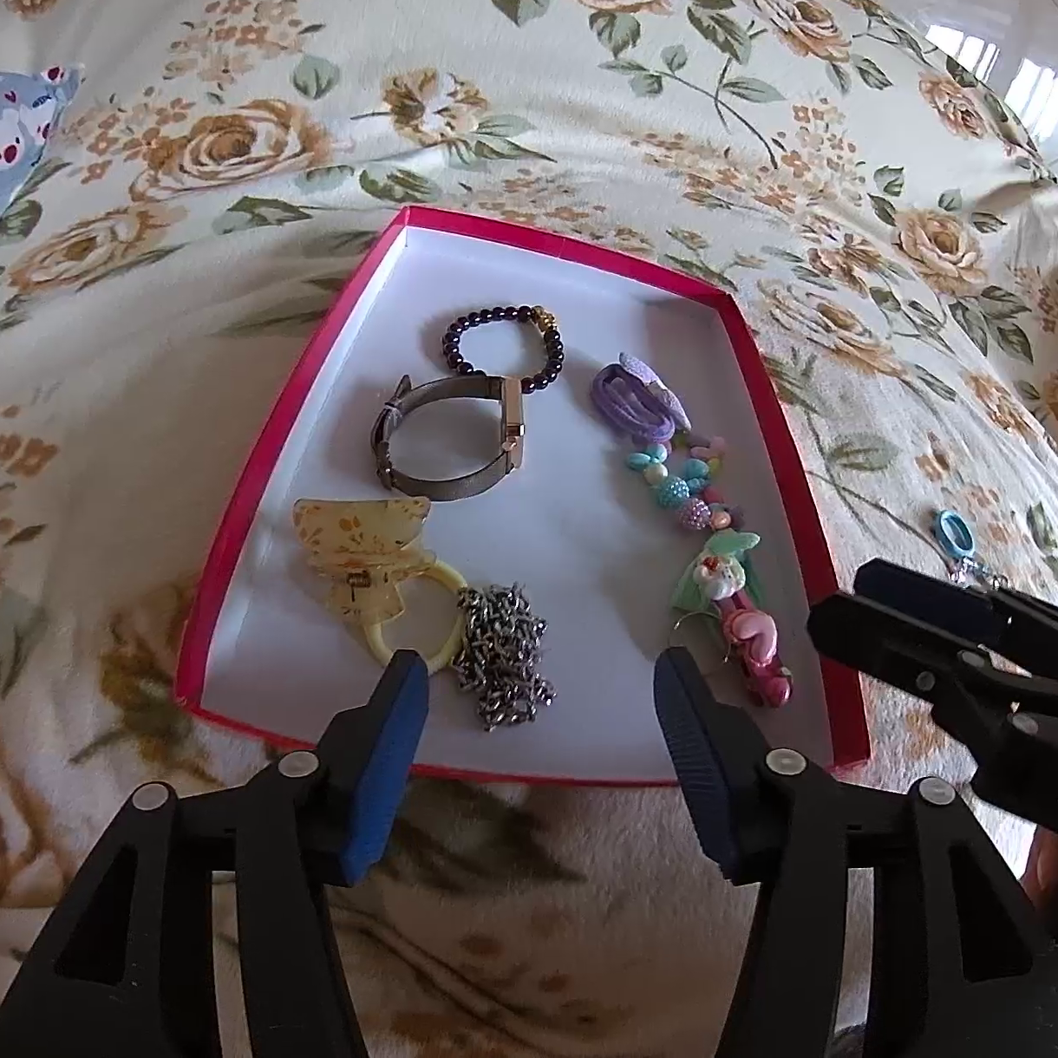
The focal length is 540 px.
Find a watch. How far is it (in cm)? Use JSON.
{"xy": [477, 386], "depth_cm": 21.8}
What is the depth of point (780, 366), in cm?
32.8
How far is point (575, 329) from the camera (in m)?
0.279
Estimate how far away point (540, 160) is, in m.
0.421
